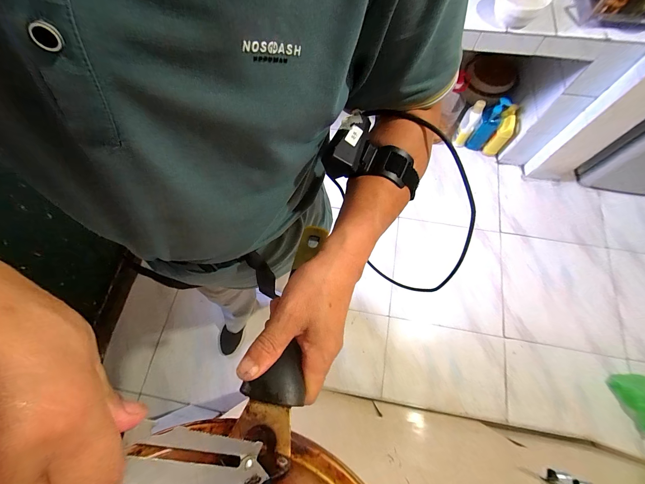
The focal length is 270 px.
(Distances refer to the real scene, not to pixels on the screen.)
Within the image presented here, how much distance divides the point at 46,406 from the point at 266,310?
127.3 cm

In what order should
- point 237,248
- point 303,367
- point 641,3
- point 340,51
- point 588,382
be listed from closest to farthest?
point 340,51, point 303,367, point 237,248, point 641,3, point 588,382

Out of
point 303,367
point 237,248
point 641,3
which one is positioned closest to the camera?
point 303,367

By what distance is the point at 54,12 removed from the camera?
12.0 cm

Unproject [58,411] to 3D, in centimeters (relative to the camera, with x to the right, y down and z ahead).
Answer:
(-9.2, 5.9, 9.6)

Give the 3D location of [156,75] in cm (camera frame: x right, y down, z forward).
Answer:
(-9.2, -9.2, 15.2)

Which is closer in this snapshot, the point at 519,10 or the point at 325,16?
the point at 325,16

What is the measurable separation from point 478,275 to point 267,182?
128.8 cm

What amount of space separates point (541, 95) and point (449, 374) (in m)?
1.23

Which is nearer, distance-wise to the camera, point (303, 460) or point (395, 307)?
point (303, 460)

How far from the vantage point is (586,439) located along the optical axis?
104.4 centimetres

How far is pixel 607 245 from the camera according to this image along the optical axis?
4.313 feet

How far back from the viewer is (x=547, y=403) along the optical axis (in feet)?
3.69

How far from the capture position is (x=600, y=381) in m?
1.16

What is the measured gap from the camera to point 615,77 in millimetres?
952

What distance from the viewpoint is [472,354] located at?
1193mm

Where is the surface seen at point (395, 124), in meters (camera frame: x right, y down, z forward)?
(0.075, -0.121, 0.282)

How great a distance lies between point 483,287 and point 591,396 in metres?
0.59

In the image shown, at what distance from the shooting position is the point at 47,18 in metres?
0.12

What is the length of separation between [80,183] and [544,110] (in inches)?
61.79

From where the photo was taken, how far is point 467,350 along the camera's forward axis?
120.1 cm

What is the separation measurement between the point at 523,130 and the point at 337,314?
60.45 inches

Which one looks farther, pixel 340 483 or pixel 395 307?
pixel 395 307
